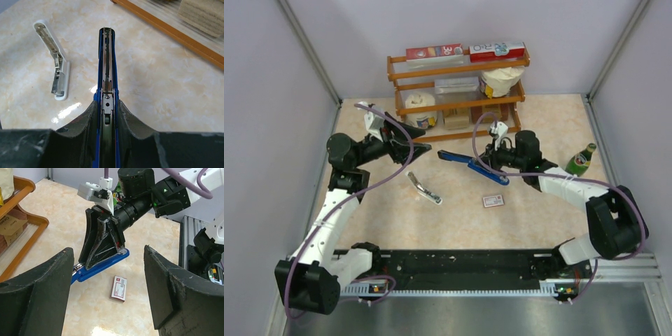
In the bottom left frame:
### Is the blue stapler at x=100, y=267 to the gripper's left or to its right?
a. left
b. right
a

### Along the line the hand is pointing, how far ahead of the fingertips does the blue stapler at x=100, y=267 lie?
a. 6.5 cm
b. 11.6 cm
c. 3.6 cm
b

